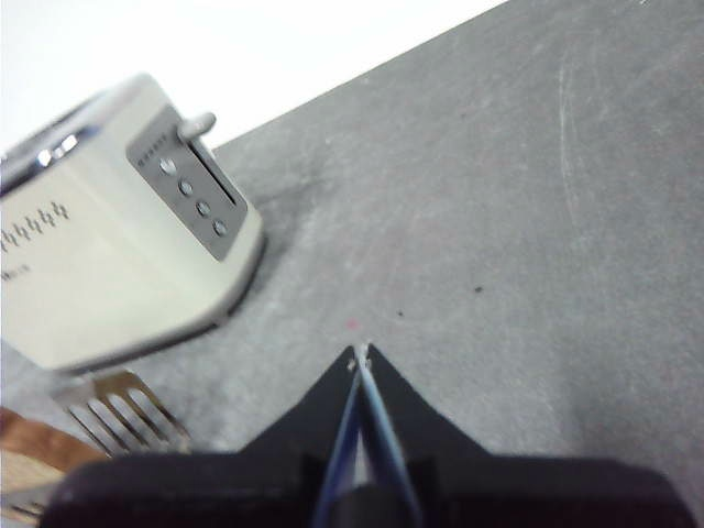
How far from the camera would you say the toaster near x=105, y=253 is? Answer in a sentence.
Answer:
The range from the camera to the toaster near x=105, y=253 is 35.8 centimetres.
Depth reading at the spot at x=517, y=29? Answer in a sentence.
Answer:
From the viewpoint of this photo, the spot at x=517, y=29 is 57.5 centimetres away.
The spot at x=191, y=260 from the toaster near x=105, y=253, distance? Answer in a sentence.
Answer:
The segment joining the spot at x=191, y=260 and the toaster near x=105, y=253 has a length of 5.9 centimetres.
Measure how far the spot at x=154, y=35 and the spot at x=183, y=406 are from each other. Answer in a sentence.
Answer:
As the crow flies, the spot at x=154, y=35 to the spot at x=183, y=406 is 60.4 centimetres.
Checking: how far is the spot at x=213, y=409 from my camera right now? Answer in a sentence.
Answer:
From where the picture was taken, the spot at x=213, y=409 is about 34.5 centimetres away.
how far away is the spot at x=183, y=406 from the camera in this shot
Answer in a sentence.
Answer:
The range from the camera to the spot at x=183, y=406 is 36.3 centimetres.
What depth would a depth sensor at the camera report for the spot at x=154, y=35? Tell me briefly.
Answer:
The depth of the spot at x=154, y=35 is 73.7 centimetres.
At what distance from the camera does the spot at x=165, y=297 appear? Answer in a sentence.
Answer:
From where the picture was taken, the spot at x=165, y=297 is about 38.5 centimetres away.
